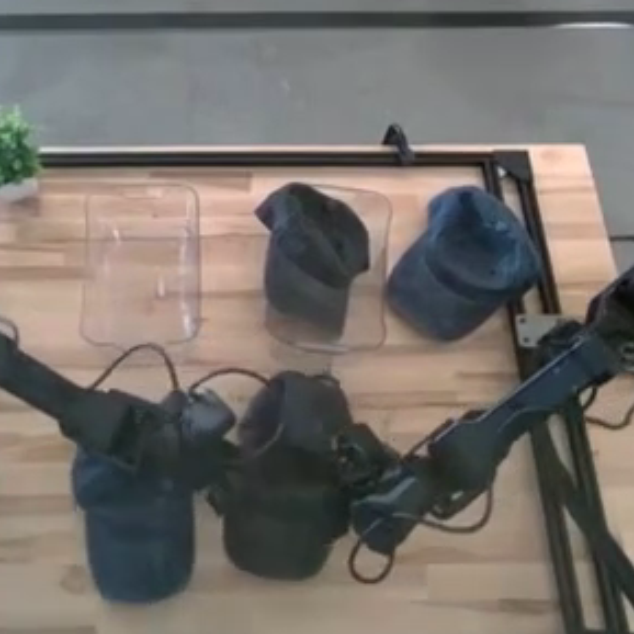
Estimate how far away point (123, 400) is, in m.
0.80
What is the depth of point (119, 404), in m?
0.80
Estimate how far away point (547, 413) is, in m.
0.69
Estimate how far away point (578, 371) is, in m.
0.66
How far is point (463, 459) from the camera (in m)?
0.74
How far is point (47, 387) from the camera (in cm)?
73.5
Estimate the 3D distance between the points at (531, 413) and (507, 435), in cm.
3.7
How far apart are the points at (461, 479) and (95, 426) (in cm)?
40.1
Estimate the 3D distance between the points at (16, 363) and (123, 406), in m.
0.15
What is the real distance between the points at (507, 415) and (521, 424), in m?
0.01
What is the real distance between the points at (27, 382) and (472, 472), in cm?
47.6
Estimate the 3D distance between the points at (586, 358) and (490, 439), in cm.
13.6
